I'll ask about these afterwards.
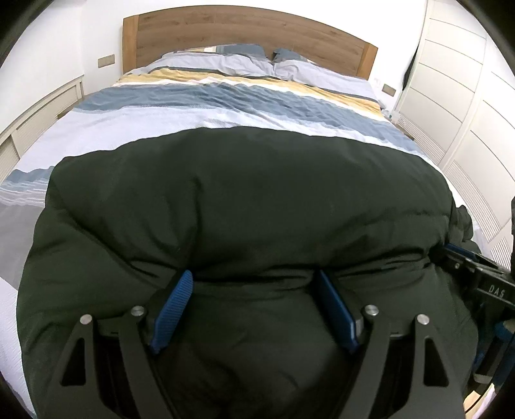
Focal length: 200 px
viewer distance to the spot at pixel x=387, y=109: 131.5 cm.
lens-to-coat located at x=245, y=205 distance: 9.7 cm.
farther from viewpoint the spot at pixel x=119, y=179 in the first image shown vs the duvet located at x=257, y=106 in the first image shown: The duvet located at x=257, y=106 in the first image shown.
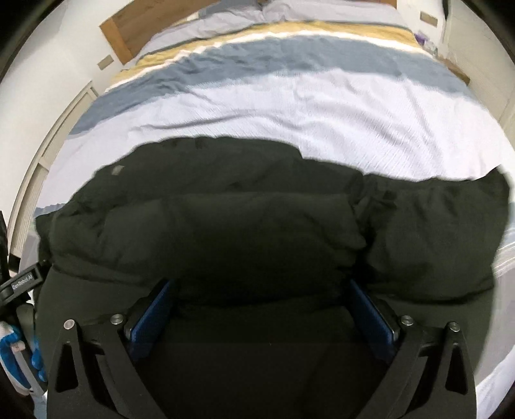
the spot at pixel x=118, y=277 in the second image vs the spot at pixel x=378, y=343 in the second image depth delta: 5.9 cm.
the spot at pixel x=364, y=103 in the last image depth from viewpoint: 24.3 cm.
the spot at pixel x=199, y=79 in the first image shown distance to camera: 71.5 cm.
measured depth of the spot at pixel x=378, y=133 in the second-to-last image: 61.7 cm.
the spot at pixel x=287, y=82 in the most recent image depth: 29.9 cm.
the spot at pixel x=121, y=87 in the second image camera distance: 55.0 cm.
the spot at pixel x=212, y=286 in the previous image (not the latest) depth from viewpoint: 10.3 cm.
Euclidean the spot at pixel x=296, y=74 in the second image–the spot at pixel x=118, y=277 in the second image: 41.8 cm.
